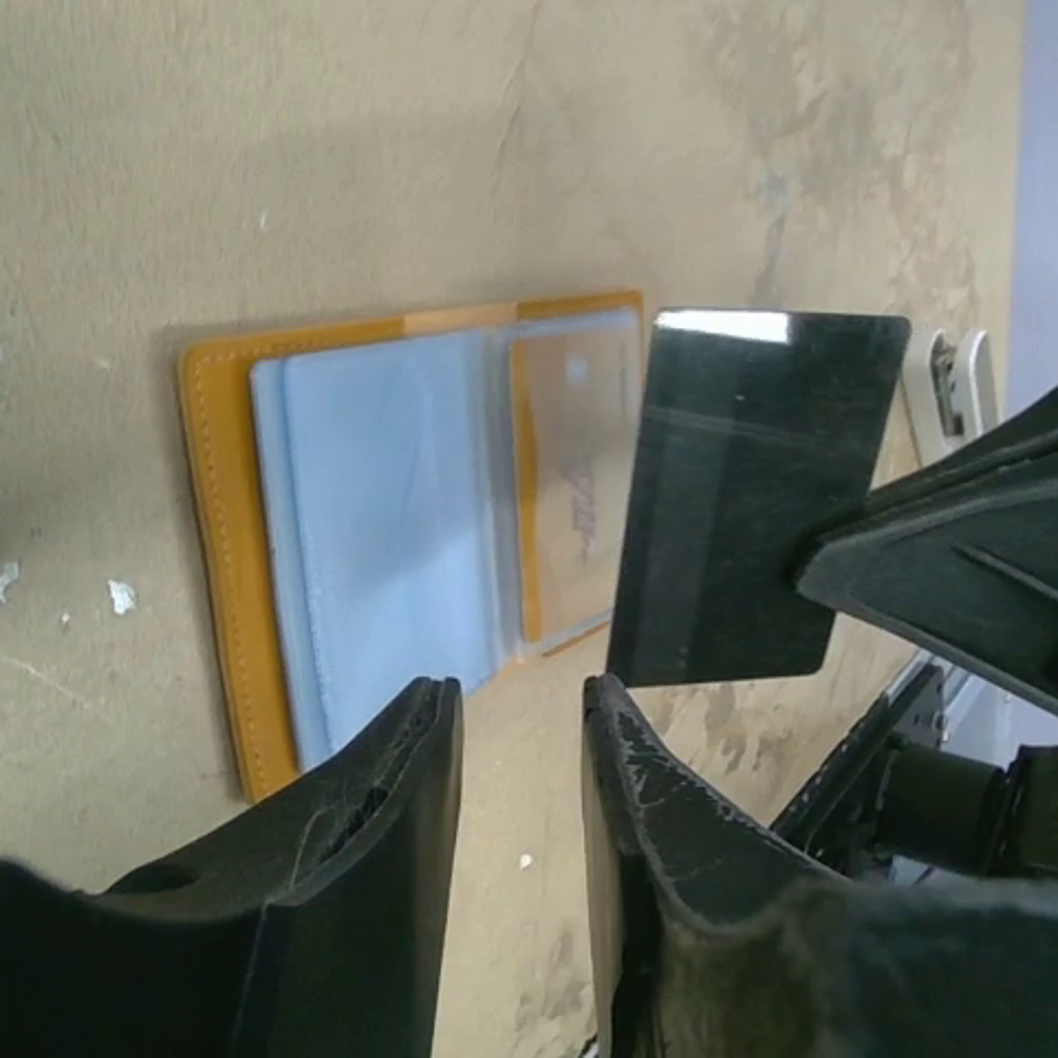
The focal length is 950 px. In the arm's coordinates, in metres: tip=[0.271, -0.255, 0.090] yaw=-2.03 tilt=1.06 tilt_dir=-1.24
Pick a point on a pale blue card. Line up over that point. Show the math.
Pale blue card: pixel (382, 552)
Spot straight below the gripper: (231, 616)
Offset right in the picture ≈ 0.043 m
Offset up in the picture ≈ 0.008 m
Picture right, in the arm's axes = (cos(yaw), sin(yaw)) = (cos(-2.03), sin(-2.03)) = (-0.443, -0.896)
Picture up, in the arm's axes = (-sin(yaw), cos(yaw)) = (0.896, -0.443)
Move = offset right × picture right + offset up × picture up = 0.043 × (-0.443, -0.896) + 0.008 × (0.896, -0.443) = (-0.012, -0.042) m
Goal = tip + move = (0.271, -0.255) + (-0.012, -0.042) = (0.259, -0.297) m
Length of the move = √((-0.012)² + (-0.042)²) = 0.044 m
Lined up before moving (within 0.02 m)? 0.044 ≥ 0.02, so no
